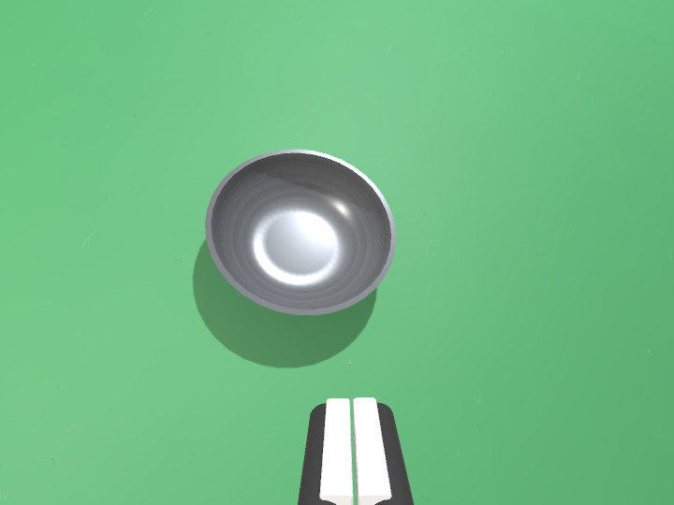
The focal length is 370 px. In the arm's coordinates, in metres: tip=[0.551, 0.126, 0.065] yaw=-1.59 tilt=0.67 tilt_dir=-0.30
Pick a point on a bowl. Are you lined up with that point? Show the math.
Bowl: pixel (300, 232)
Going straight down, the gripper lands at: (317, 425)
Gap right in the picture ≈ -0.013 m
Gap up in the picture ≈ 0.109 m
Picture right, in the arm's axes = (cos(yaw), sin(yaw)) = (cos(-1.59), sin(-1.59)) = (-0.019, -1.000)
Picture up, in the arm's axes = (-sin(yaw), cos(yaw)) = (1.000, -0.019)
Move = gap right × picture right + gap up × picture up = -0.013 × (-0.019, -1.000) + 0.109 × (1.000, -0.019) = (0.109, 0.011) m
Goal = tip + move = (0.551, 0.126) + (0.109, 0.011) = (0.660, 0.137) m
Distance to move = √(0.109² + 0.011²) = 0.110 m
Lined up (within 0.02 m)? 0.110 ≥ 0.02, so no
